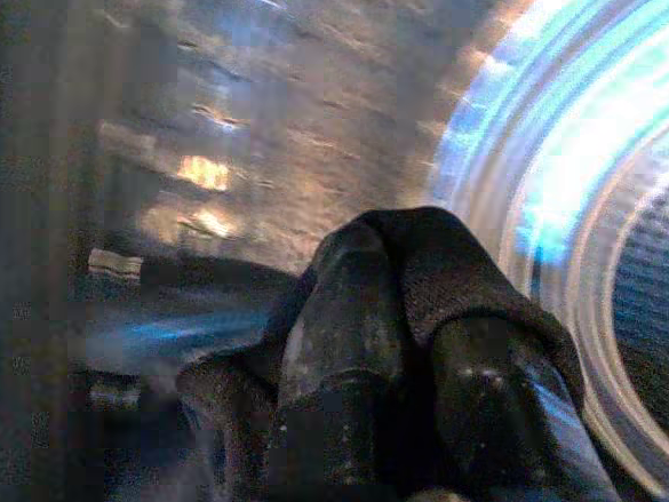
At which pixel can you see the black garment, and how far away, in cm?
(427, 271), 7.2 cm

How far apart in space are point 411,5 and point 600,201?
0.253 m

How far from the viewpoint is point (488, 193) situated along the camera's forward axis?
1.443 feet

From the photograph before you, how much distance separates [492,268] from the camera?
7.0 cm

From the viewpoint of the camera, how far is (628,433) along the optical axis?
0.429 metres

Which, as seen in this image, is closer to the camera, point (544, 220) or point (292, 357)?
point (292, 357)

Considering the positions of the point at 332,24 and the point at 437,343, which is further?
the point at 332,24

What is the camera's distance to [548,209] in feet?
1.441

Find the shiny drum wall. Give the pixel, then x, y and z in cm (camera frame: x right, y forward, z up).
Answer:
(300, 97), at (-2.7, 36.7, 12.2)

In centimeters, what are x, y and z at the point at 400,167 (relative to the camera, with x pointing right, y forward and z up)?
(6.0, 42.3, 7.6)

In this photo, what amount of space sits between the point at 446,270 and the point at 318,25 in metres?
0.326

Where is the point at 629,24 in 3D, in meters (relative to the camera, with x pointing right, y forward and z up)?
(0.246, 0.387, 0.189)

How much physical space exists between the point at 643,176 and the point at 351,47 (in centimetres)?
29.1

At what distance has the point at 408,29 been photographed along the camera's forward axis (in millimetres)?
366

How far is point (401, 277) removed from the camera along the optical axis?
0.246ft

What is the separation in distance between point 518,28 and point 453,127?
9.6 cm

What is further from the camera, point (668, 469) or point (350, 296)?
point (668, 469)

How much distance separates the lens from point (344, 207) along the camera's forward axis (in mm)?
412

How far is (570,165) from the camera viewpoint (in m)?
0.430
